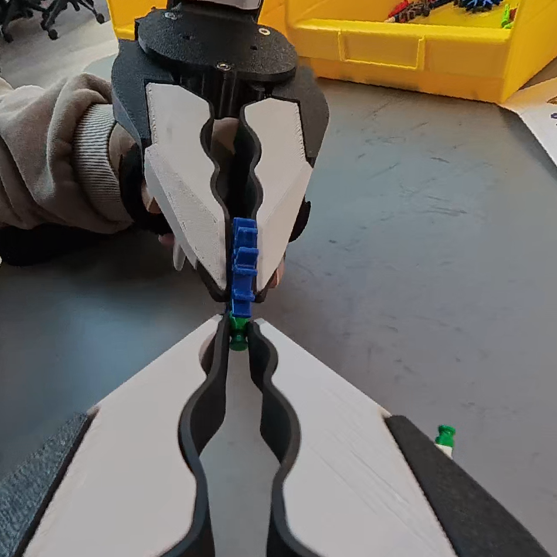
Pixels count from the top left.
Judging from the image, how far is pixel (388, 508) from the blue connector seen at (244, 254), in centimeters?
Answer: 9 cm
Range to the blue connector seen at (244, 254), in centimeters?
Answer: 15 cm
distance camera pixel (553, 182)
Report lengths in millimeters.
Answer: 314 mm
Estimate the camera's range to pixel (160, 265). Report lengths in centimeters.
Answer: 34 cm
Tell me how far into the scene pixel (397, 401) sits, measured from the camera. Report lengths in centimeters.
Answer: 22 cm
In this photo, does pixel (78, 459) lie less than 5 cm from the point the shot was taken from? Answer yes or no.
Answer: no
